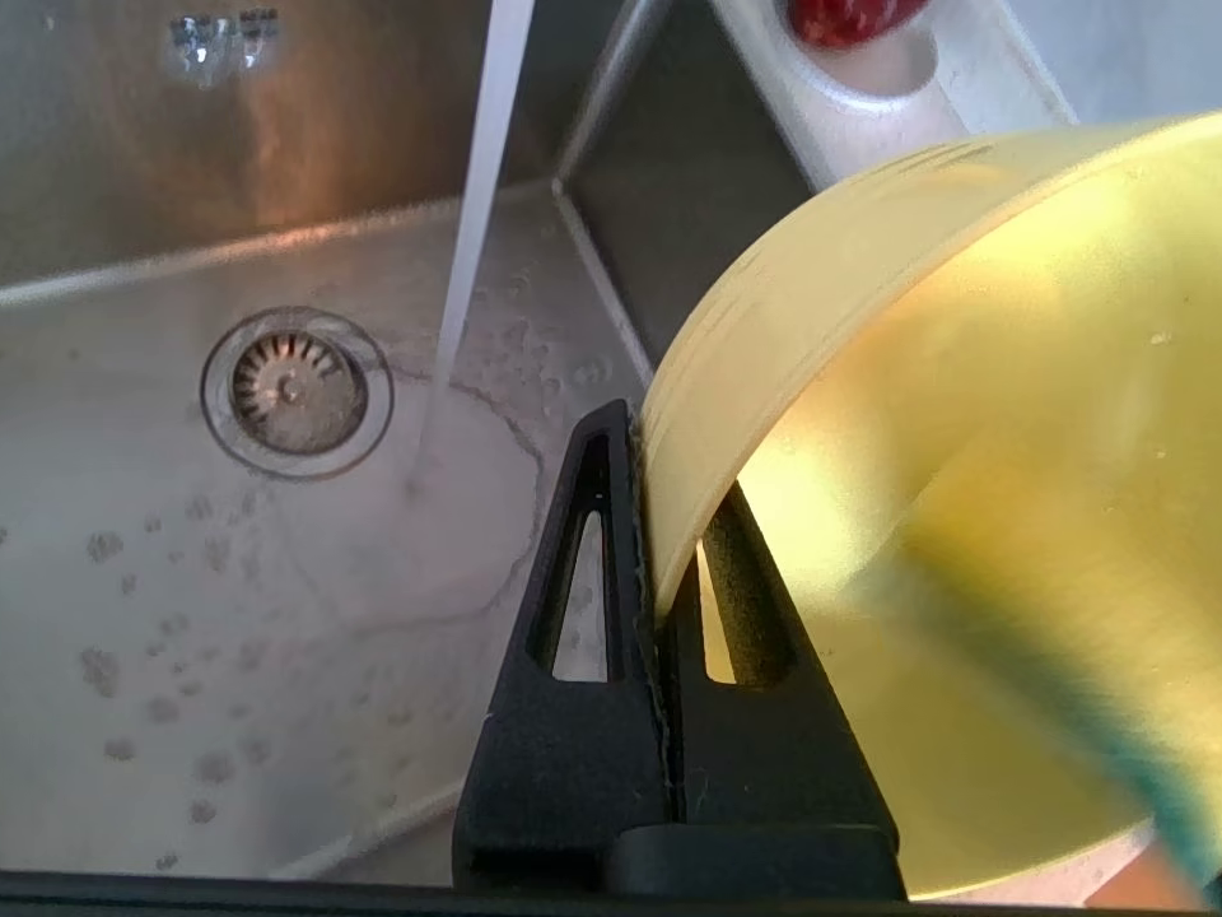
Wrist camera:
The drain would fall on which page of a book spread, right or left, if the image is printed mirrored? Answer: Right
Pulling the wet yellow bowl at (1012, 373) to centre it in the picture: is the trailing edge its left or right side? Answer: Right
